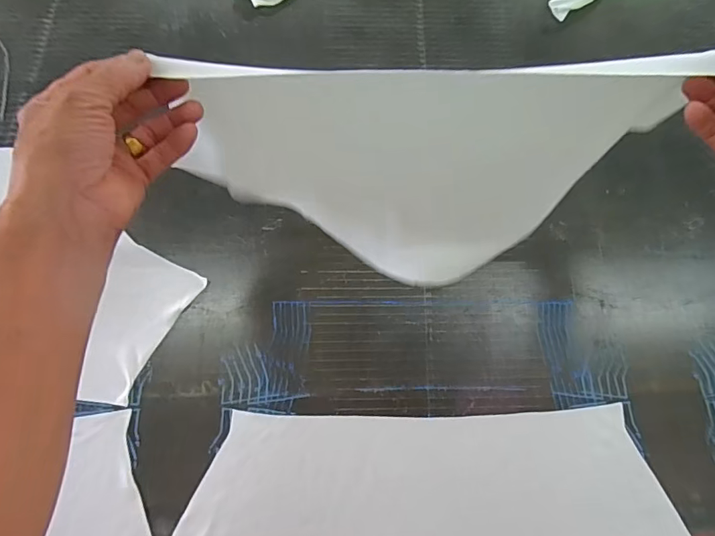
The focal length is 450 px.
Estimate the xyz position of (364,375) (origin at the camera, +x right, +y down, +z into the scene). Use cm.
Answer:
(0.9, 11.4, 48.2)

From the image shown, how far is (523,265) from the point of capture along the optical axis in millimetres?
502

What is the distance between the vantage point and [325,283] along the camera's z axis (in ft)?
1.696

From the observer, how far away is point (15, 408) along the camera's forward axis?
0.240 m

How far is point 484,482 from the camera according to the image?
0.453 meters

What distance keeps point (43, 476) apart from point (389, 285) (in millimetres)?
337

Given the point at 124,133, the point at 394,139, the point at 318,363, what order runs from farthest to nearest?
the point at 318,363 > the point at 394,139 > the point at 124,133

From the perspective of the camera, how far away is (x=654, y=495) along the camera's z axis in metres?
0.423

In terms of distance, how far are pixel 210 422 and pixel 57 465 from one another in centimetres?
21.6

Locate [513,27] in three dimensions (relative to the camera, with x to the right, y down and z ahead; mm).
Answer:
(223, -342, 627)

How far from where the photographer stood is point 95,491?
45.8 cm

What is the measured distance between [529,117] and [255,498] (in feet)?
1.477

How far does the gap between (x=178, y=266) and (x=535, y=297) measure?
0.403 meters

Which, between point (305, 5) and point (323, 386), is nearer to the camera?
point (323, 386)

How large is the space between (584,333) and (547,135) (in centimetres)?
21.6

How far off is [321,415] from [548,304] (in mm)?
273

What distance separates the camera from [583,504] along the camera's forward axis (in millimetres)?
435

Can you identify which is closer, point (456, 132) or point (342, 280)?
point (456, 132)

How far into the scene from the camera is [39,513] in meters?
0.254

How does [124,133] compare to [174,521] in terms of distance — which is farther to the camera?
[174,521]

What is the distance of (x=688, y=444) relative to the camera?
43.7 centimetres

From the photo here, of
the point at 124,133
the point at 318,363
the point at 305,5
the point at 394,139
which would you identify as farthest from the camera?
the point at 305,5

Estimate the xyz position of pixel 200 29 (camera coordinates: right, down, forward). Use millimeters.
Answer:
(-215, -329, 651)
